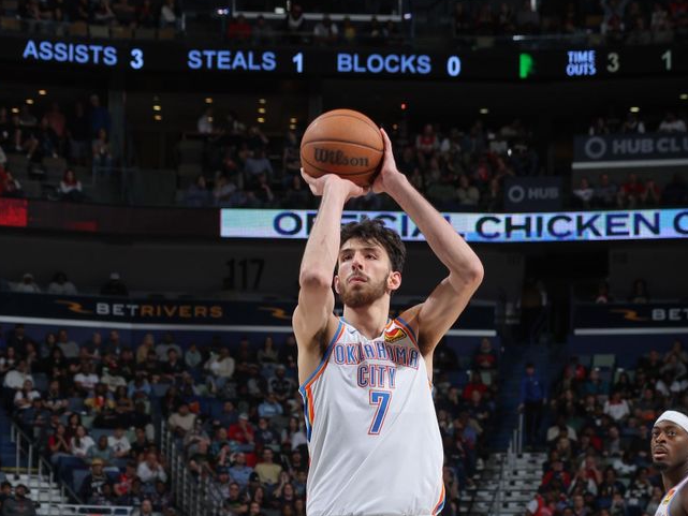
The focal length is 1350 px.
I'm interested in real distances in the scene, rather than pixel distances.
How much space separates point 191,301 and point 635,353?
9.44m

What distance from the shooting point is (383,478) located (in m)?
5.35

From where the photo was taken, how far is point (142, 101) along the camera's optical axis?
32.3 m

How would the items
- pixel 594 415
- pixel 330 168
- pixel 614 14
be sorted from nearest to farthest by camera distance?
pixel 330 168 < pixel 594 415 < pixel 614 14

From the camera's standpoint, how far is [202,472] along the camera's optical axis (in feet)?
71.8

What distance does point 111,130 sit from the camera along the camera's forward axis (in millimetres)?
30575

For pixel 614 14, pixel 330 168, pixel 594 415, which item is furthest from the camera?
pixel 614 14

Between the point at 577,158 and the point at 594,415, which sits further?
the point at 577,158

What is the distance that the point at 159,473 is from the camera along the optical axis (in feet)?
72.5

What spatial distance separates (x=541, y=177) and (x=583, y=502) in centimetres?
914

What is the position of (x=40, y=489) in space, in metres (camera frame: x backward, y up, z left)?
(-22.09, -3.78, 4.95)

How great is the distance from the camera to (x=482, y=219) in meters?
28.2

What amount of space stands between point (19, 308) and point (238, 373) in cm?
494

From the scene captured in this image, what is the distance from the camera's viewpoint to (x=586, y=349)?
28.4 meters

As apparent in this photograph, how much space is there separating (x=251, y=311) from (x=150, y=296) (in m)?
2.19

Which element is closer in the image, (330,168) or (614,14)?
(330,168)

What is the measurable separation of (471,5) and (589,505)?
510 inches

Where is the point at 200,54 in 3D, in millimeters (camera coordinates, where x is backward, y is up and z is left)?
(-29099, 4388, 3094)

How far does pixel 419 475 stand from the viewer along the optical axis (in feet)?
17.8

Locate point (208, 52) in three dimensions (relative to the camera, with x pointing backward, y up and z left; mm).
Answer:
(-29064, 4429, 2906)

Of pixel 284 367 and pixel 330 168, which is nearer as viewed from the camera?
pixel 330 168

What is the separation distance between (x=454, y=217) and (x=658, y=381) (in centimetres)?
568

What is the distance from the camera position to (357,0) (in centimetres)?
2970
